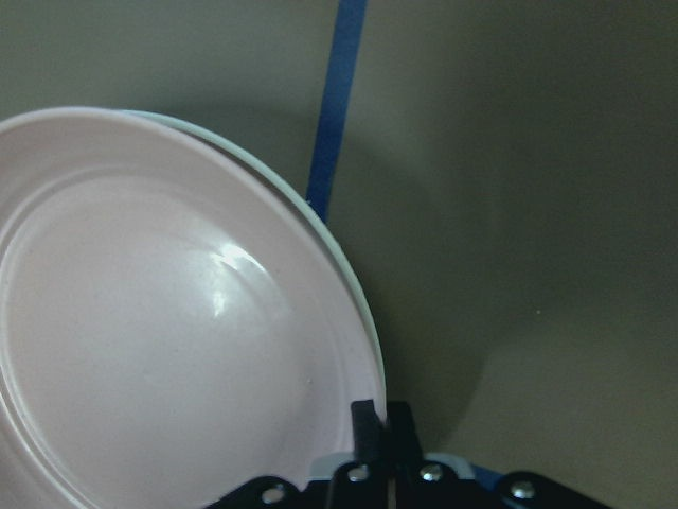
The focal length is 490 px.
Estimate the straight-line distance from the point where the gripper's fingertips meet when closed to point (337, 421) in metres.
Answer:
0.019

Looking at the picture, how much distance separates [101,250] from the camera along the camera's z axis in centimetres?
18.0

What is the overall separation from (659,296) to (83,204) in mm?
201

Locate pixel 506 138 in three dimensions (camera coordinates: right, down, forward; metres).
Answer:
(0.055, -0.040, 0.165)

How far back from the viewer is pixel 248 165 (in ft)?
0.533

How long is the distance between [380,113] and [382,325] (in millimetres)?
79

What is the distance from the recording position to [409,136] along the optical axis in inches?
6.79

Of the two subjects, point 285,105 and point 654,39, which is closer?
point 654,39

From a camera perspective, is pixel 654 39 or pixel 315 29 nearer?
pixel 654 39

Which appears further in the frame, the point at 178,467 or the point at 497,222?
the point at 178,467

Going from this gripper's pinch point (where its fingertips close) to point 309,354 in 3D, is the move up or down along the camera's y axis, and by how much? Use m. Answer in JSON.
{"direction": "up", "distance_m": 0.023}

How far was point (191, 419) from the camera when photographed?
188mm

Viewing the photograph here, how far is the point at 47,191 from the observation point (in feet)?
0.577

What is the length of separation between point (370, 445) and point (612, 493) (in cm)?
11.5

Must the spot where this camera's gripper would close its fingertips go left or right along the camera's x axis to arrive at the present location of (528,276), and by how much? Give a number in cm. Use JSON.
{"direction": "right", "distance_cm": 5.3}

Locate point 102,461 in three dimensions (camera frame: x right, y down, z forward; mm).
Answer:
(-99, 85, 203)

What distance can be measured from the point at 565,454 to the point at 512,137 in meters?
0.119

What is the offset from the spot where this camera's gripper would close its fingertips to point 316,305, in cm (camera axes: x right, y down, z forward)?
(-2.1, -4.1, 0.5)

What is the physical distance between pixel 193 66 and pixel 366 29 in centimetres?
6.9

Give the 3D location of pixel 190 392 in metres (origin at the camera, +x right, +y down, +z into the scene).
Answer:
(-0.057, 0.051, 0.185)

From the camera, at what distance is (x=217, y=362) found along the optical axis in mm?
179

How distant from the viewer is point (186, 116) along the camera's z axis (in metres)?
0.194

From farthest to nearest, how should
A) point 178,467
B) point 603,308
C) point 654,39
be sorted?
point 178,467
point 603,308
point 654,39

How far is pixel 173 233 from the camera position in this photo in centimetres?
17.2

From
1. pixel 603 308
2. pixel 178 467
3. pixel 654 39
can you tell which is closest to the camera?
pixel 654 39

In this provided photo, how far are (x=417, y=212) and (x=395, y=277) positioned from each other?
0.026m

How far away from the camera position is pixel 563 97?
15.7 centimetres
